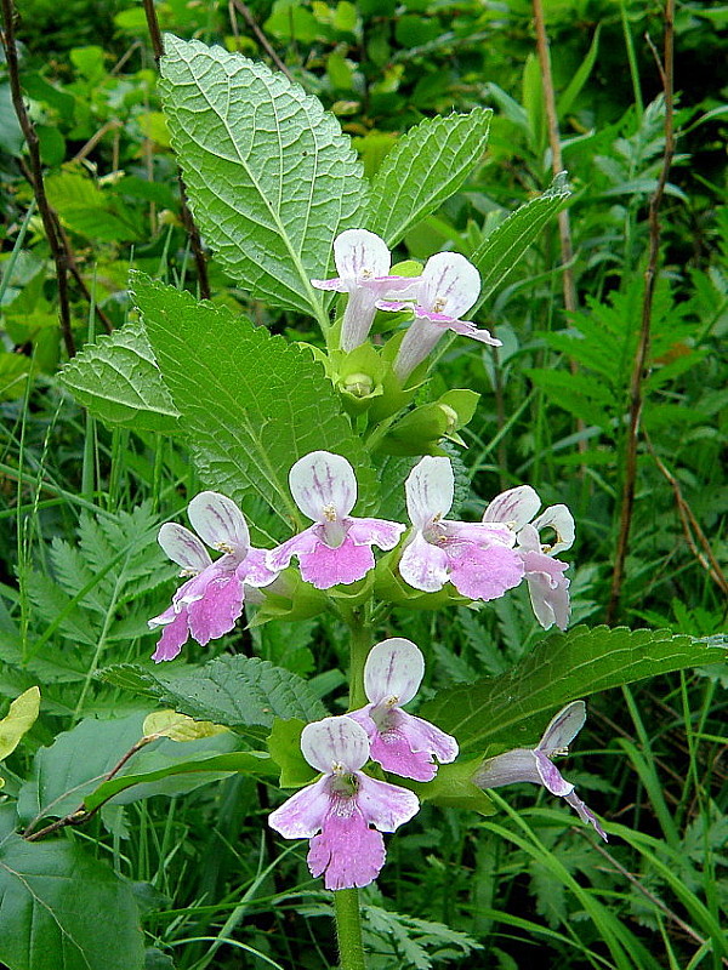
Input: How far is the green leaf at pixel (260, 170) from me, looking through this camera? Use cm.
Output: Looks like 39.1cm.
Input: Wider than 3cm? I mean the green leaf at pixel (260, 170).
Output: Yes
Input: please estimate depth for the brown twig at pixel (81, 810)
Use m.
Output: Looks like 0.384m.
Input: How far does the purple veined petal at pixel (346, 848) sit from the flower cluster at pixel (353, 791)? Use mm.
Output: Estimated: 20mm.
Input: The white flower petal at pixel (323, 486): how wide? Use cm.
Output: Roughly 1.5cm.
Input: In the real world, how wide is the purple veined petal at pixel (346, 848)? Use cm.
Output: About 1.9cm, judging by the image.
